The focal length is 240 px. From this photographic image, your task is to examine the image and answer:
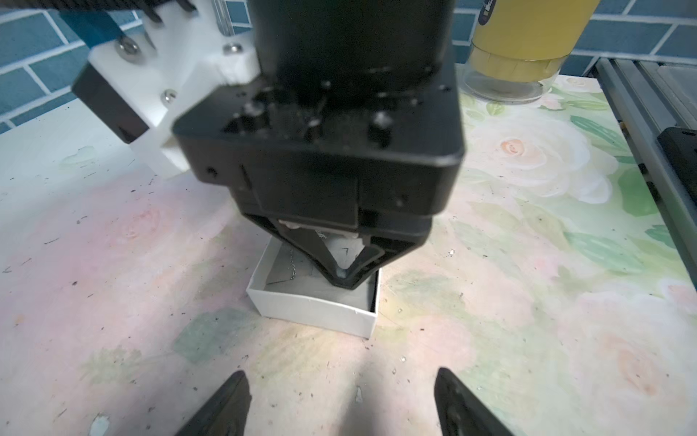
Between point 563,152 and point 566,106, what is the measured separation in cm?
10.1

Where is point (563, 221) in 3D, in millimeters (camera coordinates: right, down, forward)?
(180, -9, 196)

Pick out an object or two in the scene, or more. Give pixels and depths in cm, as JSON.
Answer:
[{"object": "tabletop", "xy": [528, 265], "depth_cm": 17.3}, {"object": "box", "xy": [313, 311], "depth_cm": 13.5}]

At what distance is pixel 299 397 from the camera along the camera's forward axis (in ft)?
0.422

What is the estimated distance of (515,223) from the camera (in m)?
0.196

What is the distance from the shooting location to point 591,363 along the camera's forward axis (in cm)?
13.6

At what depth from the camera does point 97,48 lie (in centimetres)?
8.3

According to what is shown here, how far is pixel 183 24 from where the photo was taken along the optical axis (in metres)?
0.091

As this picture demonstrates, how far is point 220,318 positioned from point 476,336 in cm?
15.8

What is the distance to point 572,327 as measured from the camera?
0.148 m

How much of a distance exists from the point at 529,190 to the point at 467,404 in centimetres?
21.2

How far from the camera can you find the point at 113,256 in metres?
0.187

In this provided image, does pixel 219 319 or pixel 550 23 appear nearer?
pixel 219 319

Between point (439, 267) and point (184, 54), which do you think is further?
point (439, 267)

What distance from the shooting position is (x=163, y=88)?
0.094 metres

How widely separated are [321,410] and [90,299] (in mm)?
171

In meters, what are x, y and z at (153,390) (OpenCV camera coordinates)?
(-0.102, 0.080, 0.132)
